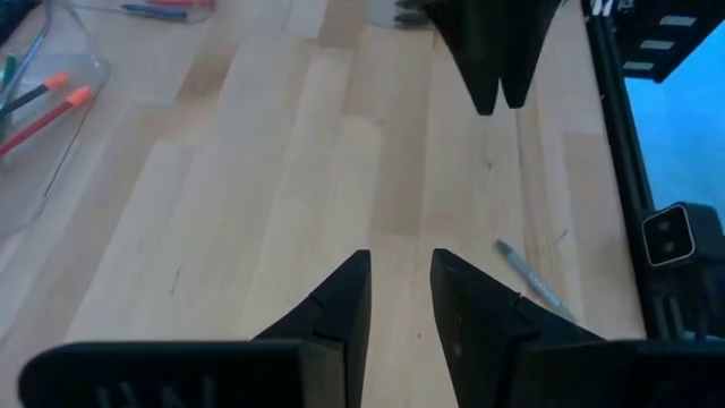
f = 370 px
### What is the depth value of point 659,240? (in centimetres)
29.9cm.

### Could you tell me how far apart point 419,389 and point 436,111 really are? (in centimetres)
27.3cm.

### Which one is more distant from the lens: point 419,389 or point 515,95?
Point 419,389.

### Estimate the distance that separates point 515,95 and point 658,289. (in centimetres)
22.2cm.

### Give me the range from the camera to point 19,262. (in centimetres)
32.6cm.

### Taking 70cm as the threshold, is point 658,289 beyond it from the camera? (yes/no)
No.

